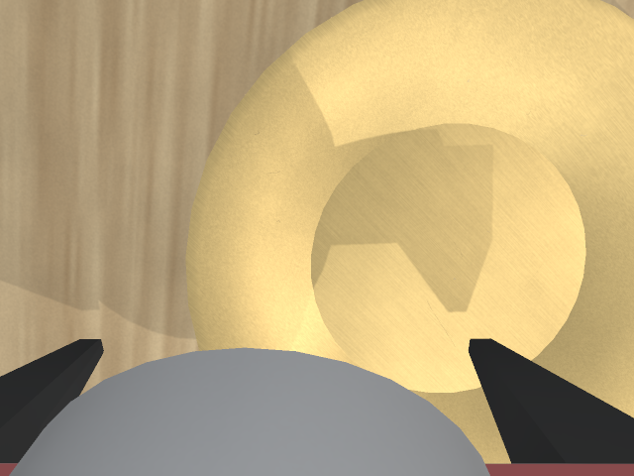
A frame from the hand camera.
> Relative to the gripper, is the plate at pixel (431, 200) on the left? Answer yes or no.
no
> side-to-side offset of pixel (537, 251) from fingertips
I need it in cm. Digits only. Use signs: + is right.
7.3
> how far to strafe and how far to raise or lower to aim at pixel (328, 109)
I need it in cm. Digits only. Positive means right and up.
[1.2, 6.2]
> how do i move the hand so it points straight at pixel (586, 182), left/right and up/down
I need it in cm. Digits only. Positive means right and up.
[8.5, 4.2]
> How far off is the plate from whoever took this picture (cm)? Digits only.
12.3
